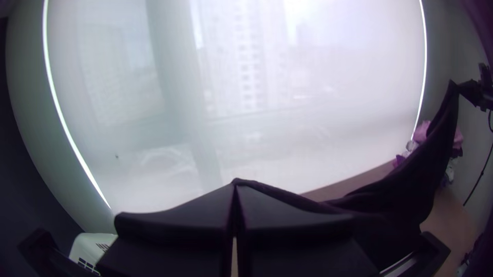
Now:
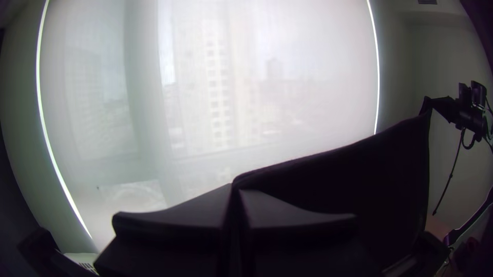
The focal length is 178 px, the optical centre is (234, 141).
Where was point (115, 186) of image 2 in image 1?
[136, 154]
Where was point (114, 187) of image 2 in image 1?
[134, 155]
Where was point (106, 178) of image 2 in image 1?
[124, 145]
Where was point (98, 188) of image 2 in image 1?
[116, 157]
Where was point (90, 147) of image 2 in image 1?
[104, 111]
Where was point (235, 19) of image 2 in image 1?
out of view
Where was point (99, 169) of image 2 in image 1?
[116, 136]
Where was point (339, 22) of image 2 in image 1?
out of view
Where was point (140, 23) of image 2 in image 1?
out of view
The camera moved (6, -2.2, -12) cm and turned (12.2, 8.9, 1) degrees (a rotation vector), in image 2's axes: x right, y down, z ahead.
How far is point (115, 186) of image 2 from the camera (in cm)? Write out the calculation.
In image 1: (136, 154)
Lens distortion: too large to triangulate
Estimated depth ≈ 62.2 cm
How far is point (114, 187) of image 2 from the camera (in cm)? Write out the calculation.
In image 1: (134, 155)
Lens distortion: too large to triangulate
Estimated depth ≈ 62.1 cm
